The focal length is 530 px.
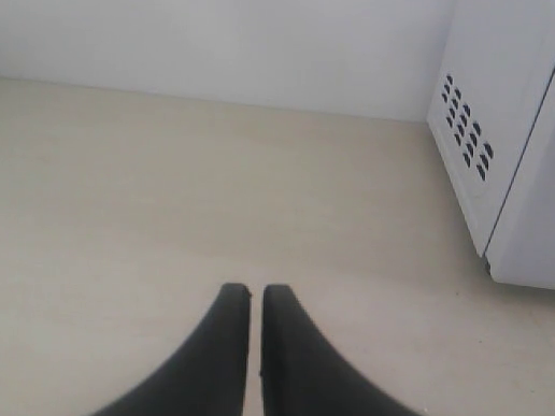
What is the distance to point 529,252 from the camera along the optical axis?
0.364 metres

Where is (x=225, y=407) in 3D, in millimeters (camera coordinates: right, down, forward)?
(-7, 25, 67)

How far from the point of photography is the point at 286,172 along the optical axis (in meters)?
0.544

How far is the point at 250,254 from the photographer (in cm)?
42.8

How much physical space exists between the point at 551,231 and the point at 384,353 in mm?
136

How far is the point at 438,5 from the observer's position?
57.9 centimetres

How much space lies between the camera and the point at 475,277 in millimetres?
424

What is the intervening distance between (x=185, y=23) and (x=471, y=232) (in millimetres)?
393

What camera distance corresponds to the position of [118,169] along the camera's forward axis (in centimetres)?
52.3

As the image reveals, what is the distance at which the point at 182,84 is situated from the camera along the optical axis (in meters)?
0.656

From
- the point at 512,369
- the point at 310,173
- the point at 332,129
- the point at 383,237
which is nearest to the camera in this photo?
the point at 512,369

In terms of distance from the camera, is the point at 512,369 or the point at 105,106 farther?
the point at 105,106

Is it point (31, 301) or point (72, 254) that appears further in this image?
point (72, 254)

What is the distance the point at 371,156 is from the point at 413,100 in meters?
0.110

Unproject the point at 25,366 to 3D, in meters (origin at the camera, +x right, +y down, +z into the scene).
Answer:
(-0.152, 0.095, 0.320)

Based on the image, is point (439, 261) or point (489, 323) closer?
point (489, 323)

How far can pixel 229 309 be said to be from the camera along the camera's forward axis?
10.1 cm

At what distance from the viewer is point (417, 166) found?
1.896 feet

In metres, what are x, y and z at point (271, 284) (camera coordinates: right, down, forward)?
(-0.004, 0.057, 0.395)

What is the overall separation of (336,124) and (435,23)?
15.6 centimetres

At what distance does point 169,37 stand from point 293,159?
0.708 feet

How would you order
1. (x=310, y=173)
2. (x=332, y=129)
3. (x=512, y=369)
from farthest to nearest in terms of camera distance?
(x=332, y=129)
(x=310, y=173)
(x=512, y=369)

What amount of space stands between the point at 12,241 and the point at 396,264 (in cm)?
30.5
